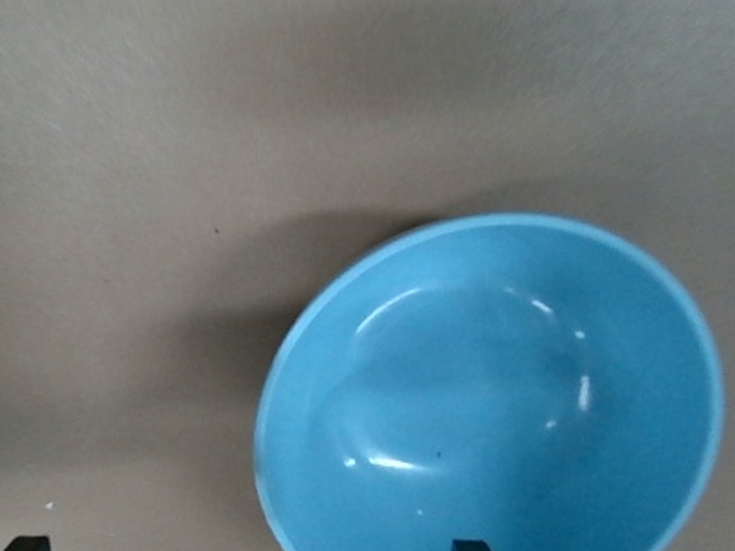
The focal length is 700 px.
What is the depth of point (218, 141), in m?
0.22
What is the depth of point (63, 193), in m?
0.23
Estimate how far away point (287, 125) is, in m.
0.22
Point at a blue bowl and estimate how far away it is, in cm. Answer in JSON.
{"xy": [501, 382], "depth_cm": 24.4}
